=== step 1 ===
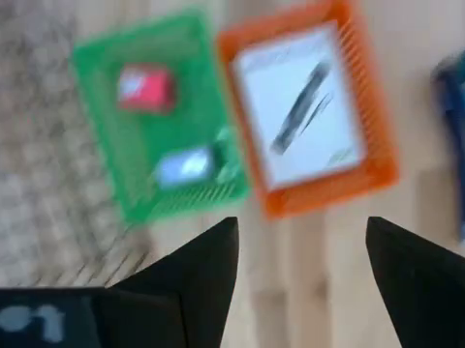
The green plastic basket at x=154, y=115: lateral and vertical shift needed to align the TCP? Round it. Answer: 13 cm left, 1 cm up
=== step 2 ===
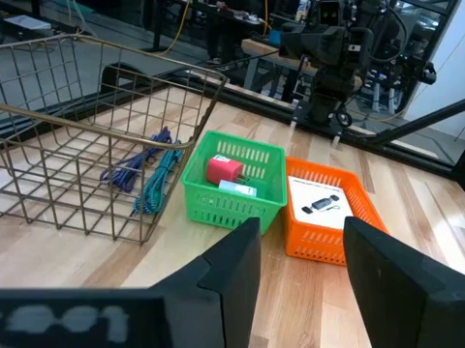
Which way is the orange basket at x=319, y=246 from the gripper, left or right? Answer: Right
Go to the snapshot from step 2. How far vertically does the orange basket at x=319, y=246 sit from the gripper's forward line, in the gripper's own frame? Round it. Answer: 13 cm down
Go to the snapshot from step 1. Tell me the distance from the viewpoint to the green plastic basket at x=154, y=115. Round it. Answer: 31 cm
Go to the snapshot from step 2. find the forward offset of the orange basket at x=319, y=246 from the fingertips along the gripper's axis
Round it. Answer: 20 cm
